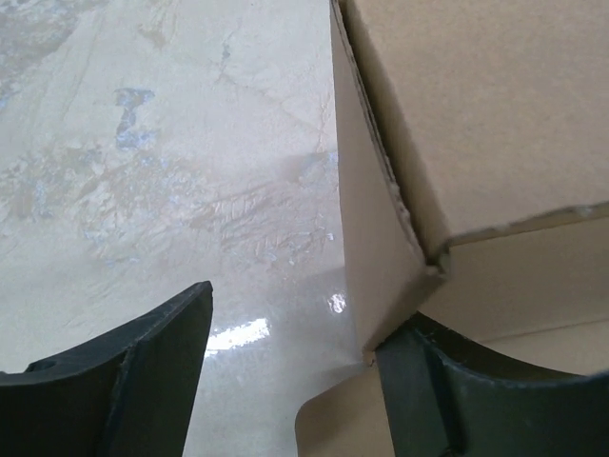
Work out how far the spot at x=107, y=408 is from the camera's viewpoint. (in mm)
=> approx. 72 millimeters
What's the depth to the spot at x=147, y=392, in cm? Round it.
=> approx. 9 centimeters
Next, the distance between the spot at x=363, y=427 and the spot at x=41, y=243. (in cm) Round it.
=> approx. 25 centimeters
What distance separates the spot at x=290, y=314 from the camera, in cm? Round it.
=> approx. 23 centimeters
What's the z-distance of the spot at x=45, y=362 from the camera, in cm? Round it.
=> approx. 8 centimeters
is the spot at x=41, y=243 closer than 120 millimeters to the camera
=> nope
